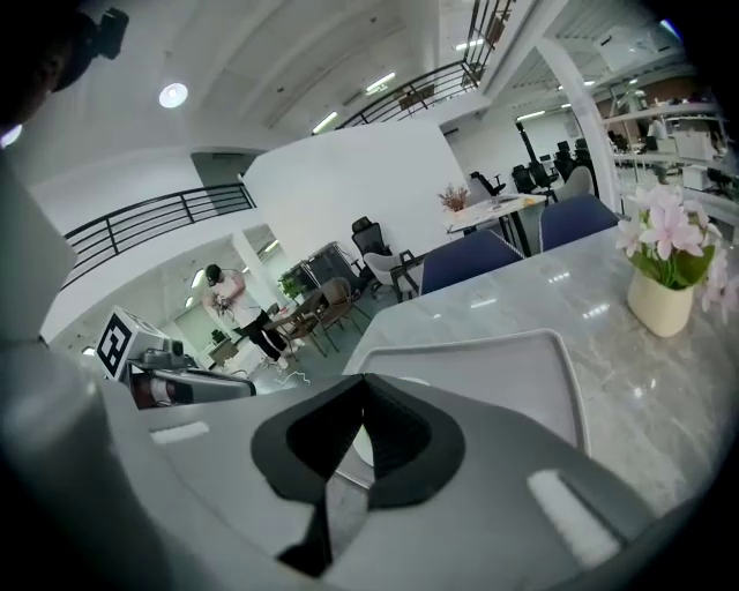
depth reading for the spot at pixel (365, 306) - 2.7 m
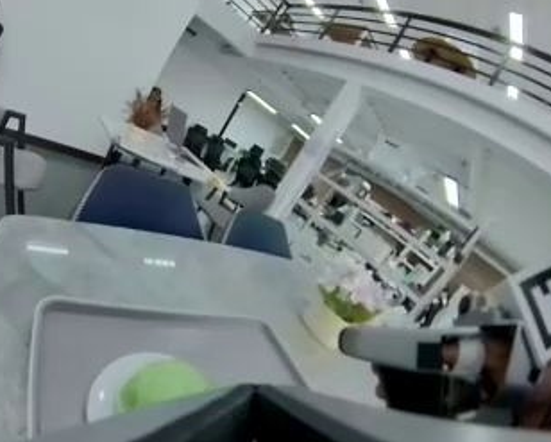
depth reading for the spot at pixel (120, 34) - 2.1 m
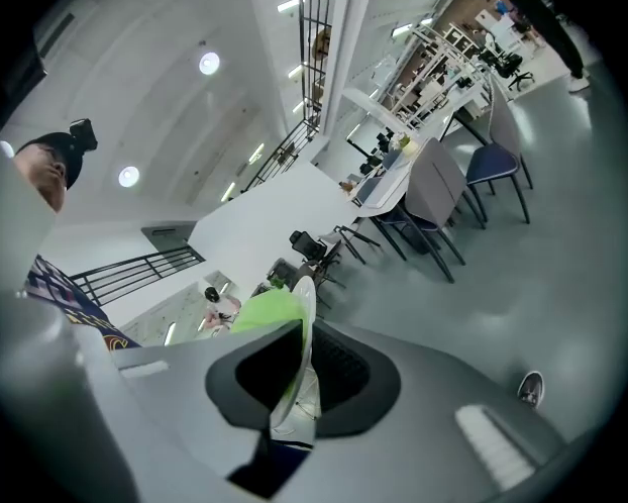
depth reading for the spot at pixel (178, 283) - 2.7 m
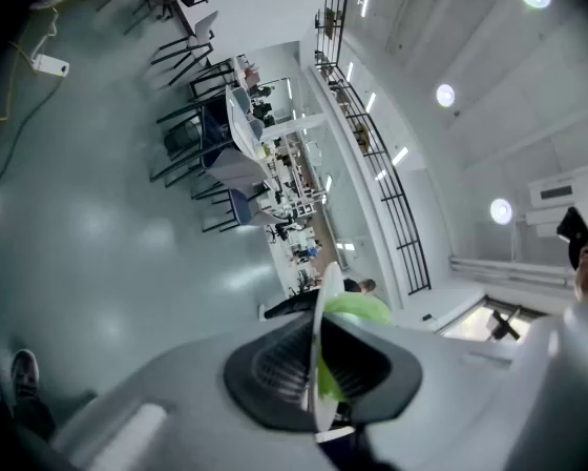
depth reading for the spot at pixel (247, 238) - 2.8 m
